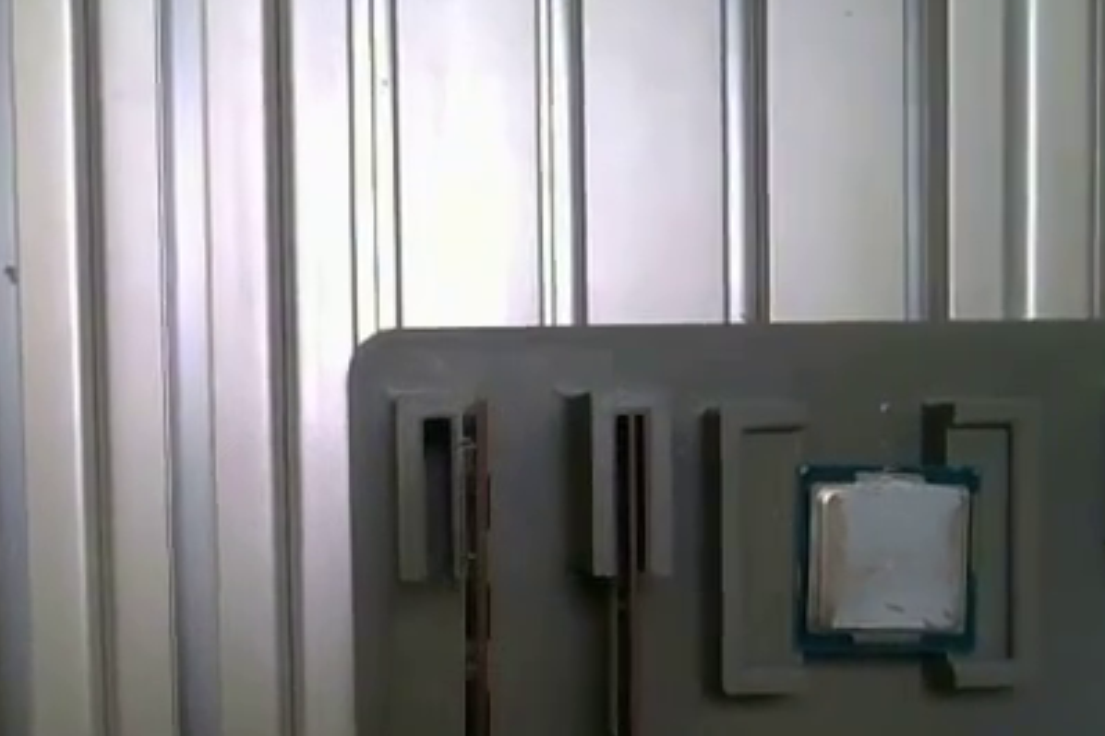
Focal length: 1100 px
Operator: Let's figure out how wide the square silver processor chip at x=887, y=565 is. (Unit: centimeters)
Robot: 3.2 centimeters.
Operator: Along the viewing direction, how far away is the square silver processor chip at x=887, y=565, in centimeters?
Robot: 21.3 centimeters.
